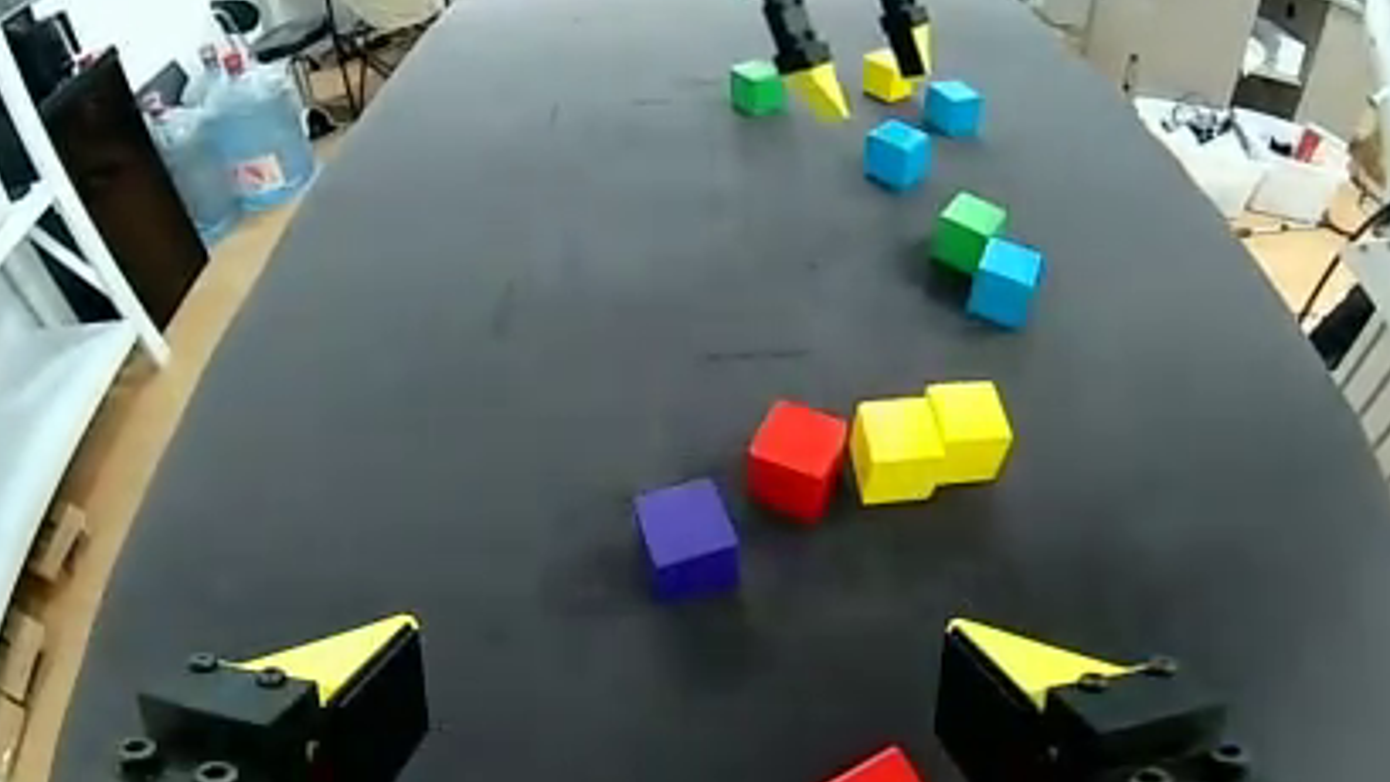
<question>Listing the end blue cube at (953, 100) and the purple cube at (688, 532) by position from left to right, someone accidentally reversed the order. Which ended up last, the purple cube at (688, 532) or the end blue cube at (953, 100)?</question>
<answer>The purple cube</answer>
<question>To reach the end blue cube at (953, 100) from the image centre, should the gripper move towards or away from the image's right edge?</question>
<answer>Towards</answer>
<question>If this scene were split into depth-ordered layers for compositing, would the layer for the end blue cube at (953, 100) sit above the layer for the purple cube at (688, 532)?</question>
<answer>No</answer>
